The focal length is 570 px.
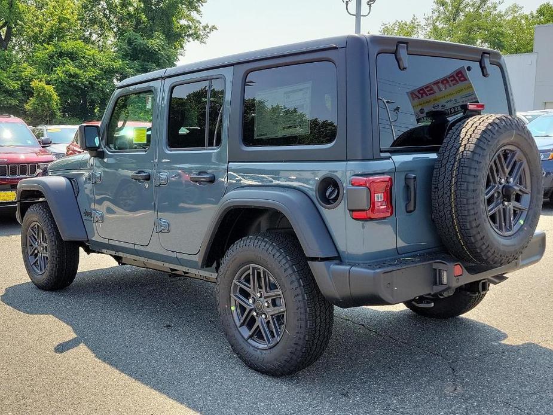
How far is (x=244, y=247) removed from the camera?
3.48 metres

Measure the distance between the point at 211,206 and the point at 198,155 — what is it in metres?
0.39

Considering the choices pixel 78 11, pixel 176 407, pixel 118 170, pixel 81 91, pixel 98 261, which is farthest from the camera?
pixel 78 11

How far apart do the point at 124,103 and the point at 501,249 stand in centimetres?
323

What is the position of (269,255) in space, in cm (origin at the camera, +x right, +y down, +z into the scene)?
(-4, 28, 331)

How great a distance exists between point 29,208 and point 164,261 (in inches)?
81.2

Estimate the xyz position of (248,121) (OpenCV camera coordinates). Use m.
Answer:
(-0.18, -0.55, 3.65)

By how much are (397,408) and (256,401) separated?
757mm

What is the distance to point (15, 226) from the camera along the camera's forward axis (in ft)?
31.7

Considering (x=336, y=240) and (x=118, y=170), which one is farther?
(x=118, y=170)

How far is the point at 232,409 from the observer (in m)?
3.03

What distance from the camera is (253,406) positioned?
3057mm

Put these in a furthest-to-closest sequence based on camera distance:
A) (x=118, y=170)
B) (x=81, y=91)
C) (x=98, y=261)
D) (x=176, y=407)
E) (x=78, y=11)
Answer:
(x=78, y=11)
(x=81, y=91)
(x=98, y=261)
(x=118, y=170)
(x=176, y=407)

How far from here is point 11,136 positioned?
422 inches

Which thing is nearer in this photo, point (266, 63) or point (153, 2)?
point (266, 63)

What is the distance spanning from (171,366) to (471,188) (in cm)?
213

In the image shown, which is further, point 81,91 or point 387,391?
point 81,91

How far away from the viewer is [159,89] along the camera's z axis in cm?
437

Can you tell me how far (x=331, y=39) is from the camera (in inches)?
126

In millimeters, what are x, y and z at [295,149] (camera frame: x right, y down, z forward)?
(112, -336, 3320)

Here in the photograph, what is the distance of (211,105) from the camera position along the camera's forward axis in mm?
3918

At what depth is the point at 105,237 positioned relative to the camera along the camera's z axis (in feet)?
16.0

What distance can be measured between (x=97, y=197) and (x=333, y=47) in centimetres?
264
